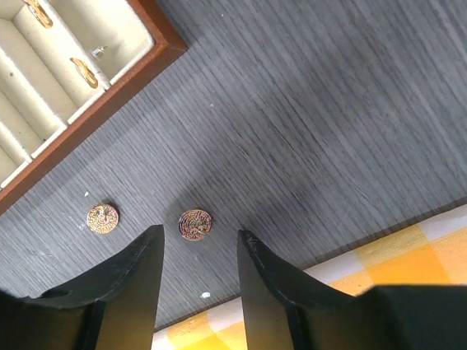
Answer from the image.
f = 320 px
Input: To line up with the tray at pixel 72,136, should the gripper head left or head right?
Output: left
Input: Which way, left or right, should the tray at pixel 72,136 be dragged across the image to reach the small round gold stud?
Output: right
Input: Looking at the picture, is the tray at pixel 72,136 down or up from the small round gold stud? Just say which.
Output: up
